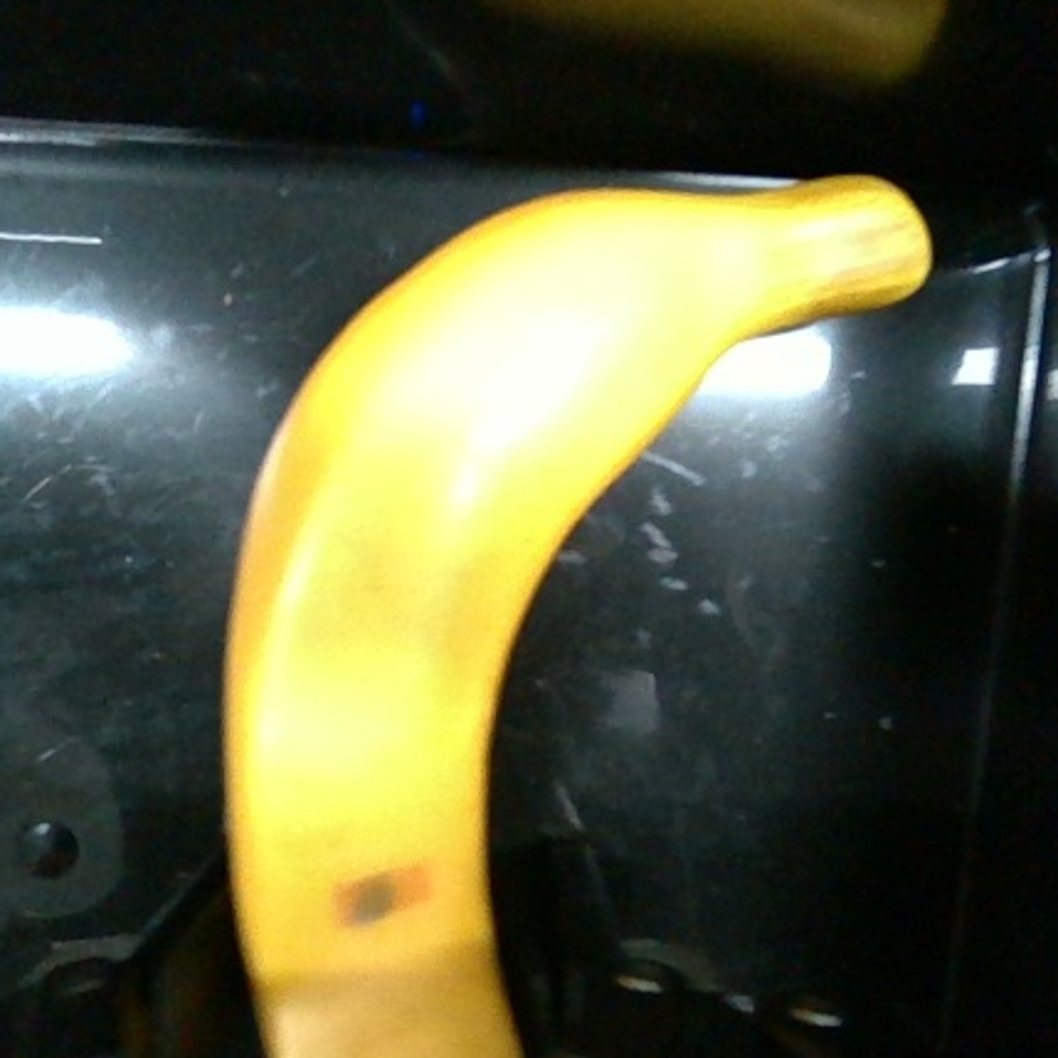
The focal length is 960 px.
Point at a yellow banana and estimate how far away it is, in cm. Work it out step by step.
Location: (442, 450)
Edges: (267, 1053), (678, 192)
Apparent span = sqrt((678 - 267)**2 + (1053 - 192)**2) = 954 px
Physical span ~ 12.1 cm
Depth = focal length * physical span / apparent span = 960 * 12.1 / 954 = 12.2 cm
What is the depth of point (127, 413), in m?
0.142
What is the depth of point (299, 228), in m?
0.139
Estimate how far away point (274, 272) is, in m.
0.140
